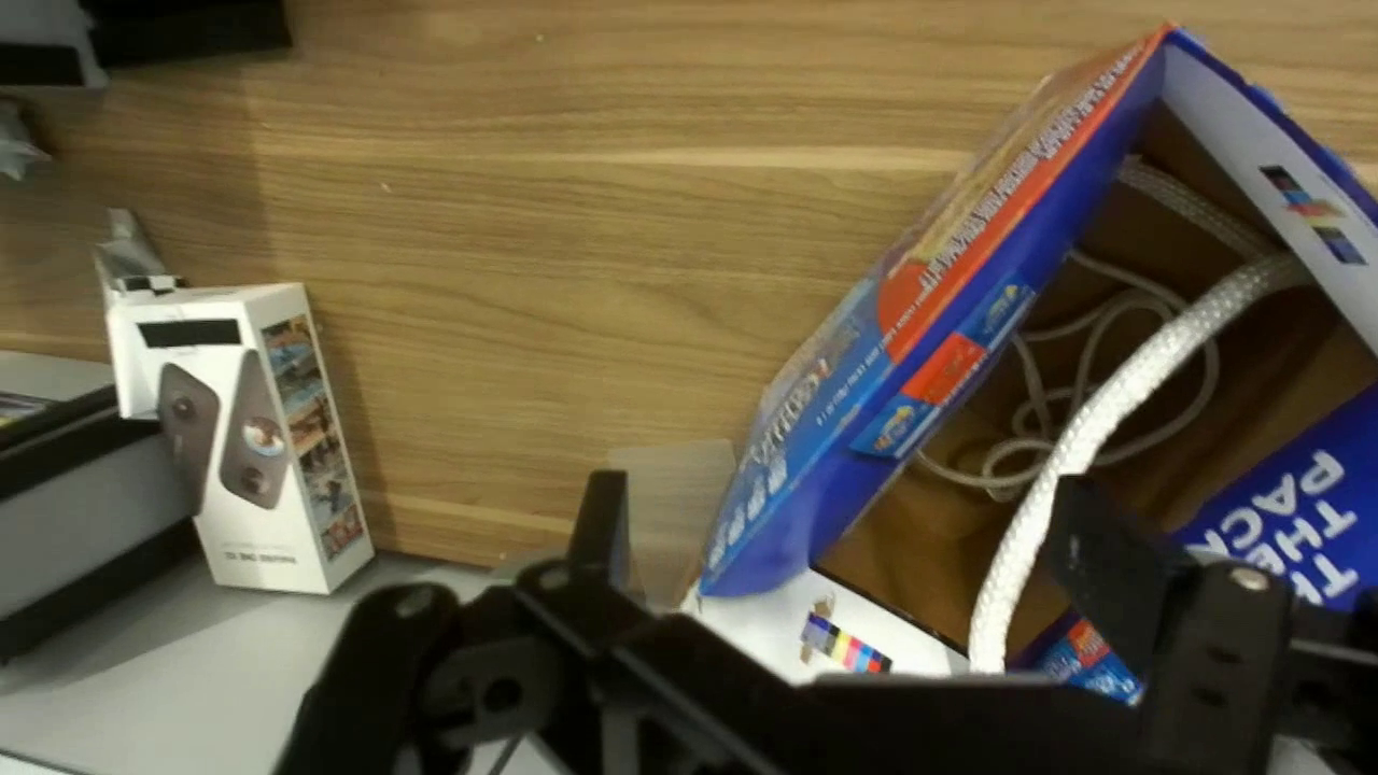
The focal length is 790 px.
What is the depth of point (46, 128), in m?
0.607
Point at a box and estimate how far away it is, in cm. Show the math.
Location: (222, 378)
Edge pixels: (167, 439), (332, 396)
Size in pixels = √((332 - 167)² + (439 - 396)²) = 171 px
True size ≈ 12.2 cm
Depth = focal length × true size / size in pixels = 790 × 12.2 / 171 = 56.4 cm
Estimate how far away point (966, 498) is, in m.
0.509
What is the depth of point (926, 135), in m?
0.445
